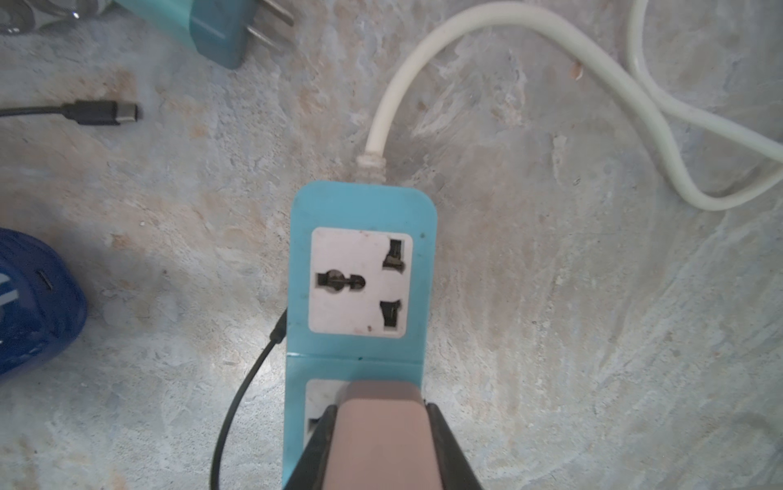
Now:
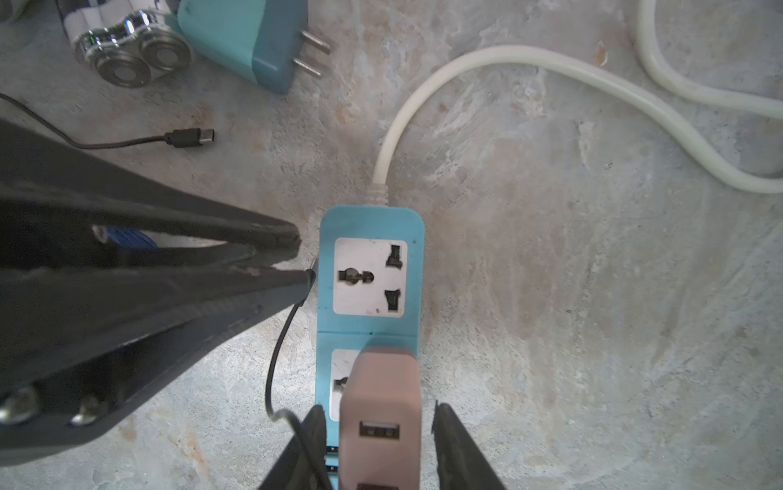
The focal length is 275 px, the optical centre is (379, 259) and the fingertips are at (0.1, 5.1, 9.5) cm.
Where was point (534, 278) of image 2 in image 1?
[504, 290]
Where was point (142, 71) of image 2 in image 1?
[21, 14]
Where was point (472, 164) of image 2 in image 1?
[450, 172]
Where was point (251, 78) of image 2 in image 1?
[188, 42]
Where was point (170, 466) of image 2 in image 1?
out of view
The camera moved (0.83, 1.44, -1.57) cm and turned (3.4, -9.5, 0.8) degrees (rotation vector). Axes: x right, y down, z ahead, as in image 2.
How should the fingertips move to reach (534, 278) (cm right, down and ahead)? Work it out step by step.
Match in image 1: (504, 290)
Lens distortion: small
Without the rotation = (504, 290) rotated by (-3.4, 9.5, -0.8) degrees = (566, 308)
Disparity in x = 566 − 534 = 32 px
Pixels from centre = 566 − 379 = 187 px
Depth = (focal length × move right − pixels from centre × move ahead) / disparity = (275 × 0.83 − 187 × (-1.57)) / 32 = (228.25 − (-293.59)) / 32 = 521.84 / 32 = 16.3 cm
Right of the camera = (x − centre x) × depth / focal length = (534 − 379) × 16.3 / 275 = 9.2 cm
Down from the camera = (y − centre y) × depth / focal length = (278 − 259) × 16.3 / 275 = 1.1 cm
From the fingertips = (right, down, depth) − fingertips = (9.2, 1.1, 16.3) − (0.1, 5.1, 9.5) = (9.1, -4.0, 6.8) cm
Is that point where the fingertips would close? no
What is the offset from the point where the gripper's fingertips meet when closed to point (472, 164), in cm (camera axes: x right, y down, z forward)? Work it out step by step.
Match in image 1: (450, 172)
Lens distortion: small
Without the rotation = (450, 172) rotated by (-3.4, 9.5, -0.8) degrees = (498, 184)
Disparity in x = 498 − 472 = 26 px
Pixels from centre = 498 − 379 = 119 px
Depth = (focal length × move right − pixels from centre × move ahead) / disparity = (275 × 0.83 − 119 × (-1.57)) / 26 = (228.25 − (-186.83)) / 26 = 415.08 / 26 = 16.0 cm
Right of the camera ≈ 5.4 cm
Down from the camera ≈ -5.2 cm
From the fingertips = (right, down, depth) − fingertips = (5.4, -5.2, 16.0) − (0.1, 5.1, 9.5) = (5.3, -10.3, 6.5) cm
Is that point where the fingertips would close? no
